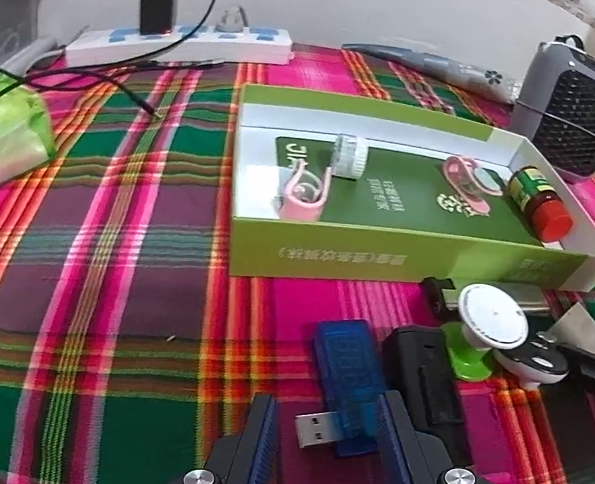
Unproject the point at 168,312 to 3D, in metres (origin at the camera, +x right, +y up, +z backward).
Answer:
(-0.056, -0.029, -0.163)

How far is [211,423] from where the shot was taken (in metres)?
0.13

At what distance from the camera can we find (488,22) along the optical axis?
23.10 inches

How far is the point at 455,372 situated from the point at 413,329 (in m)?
0.03

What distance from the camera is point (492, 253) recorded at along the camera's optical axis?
0.600ft

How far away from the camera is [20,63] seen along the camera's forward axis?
15.78 inches

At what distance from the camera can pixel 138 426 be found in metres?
0.12

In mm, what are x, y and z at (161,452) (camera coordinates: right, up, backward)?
(-49, -72, -119)

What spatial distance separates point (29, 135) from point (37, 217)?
0.06m

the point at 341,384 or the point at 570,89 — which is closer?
the point at 341,384

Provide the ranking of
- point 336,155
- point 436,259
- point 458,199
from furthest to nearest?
point 458,199 > point 336,155 > point 436,259

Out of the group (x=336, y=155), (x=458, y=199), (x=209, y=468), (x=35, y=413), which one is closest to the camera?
(x=209, y=468)

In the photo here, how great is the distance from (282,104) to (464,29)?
53.3 cm

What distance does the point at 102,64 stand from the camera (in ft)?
1.21

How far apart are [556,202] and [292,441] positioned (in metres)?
0.24

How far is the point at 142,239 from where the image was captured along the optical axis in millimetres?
191

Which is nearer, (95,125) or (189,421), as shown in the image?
(189,421)

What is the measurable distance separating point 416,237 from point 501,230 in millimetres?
113

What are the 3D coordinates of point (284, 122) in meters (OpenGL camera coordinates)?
(-0.010, 0.087, -0.281)

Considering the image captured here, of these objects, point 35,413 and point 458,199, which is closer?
point 35,413

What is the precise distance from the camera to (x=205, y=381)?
0.14m

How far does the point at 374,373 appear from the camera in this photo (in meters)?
0.14

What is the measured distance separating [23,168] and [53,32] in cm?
48.5
